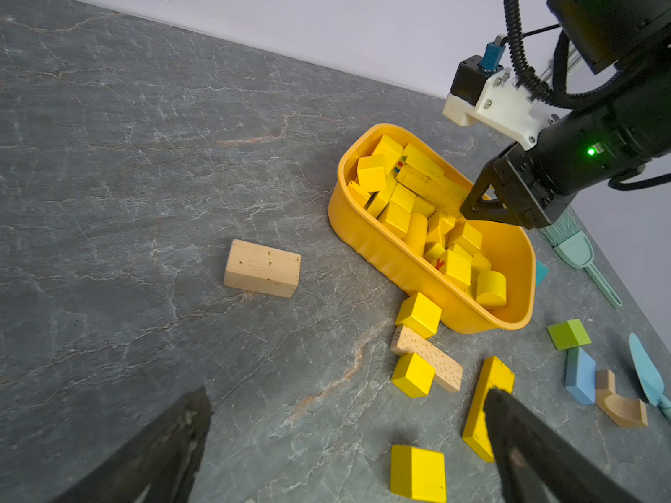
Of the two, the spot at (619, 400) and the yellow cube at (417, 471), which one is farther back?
The spot at (619, 400).
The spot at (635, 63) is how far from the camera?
6.1 inches.
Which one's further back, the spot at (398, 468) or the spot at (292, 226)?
The spot at (292, 226).
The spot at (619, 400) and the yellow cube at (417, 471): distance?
12.6 inches.
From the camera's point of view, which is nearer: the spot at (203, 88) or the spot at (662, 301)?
The spot at (203, 88).
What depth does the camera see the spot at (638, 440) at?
14.0 inches.
